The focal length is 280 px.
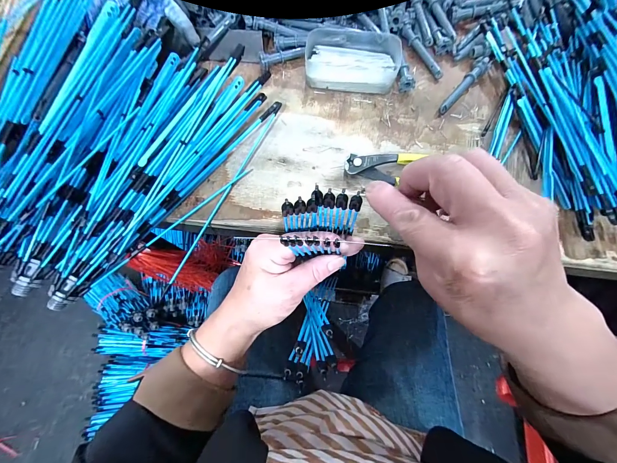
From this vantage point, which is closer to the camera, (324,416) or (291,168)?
(324,416)

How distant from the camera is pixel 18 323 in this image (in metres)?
1.044

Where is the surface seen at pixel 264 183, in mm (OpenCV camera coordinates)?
(-53, -57, 336)

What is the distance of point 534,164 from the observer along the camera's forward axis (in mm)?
337

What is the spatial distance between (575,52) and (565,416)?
1.475 ft

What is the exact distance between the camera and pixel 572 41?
0.376 metres

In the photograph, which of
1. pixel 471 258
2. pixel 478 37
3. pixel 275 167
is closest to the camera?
pixel 471 258

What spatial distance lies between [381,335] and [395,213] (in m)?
0.333

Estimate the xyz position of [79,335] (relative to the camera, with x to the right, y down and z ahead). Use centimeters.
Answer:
(-83.6, 37.8, 103.0)

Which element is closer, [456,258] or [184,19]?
[456,258]

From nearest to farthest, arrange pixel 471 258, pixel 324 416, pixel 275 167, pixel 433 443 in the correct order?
1. pixel 471 258
2. pixel 433 443
3. pixel 324 416
4. pixel 275 167

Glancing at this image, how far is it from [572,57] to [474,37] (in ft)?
0.407

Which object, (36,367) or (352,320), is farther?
(36,367)

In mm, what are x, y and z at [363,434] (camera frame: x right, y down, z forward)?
(55, 200, 278)

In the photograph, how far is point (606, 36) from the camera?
1.085 feet

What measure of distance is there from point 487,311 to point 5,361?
154.3 centimetres

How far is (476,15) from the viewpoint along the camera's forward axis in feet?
1.333

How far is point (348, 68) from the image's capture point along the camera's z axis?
0.370m

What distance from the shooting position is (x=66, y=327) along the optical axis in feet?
3.386

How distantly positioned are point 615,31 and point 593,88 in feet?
0.214

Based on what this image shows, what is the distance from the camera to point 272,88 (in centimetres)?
37.8

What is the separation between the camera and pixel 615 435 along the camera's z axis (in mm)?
154

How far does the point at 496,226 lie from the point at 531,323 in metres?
0.052
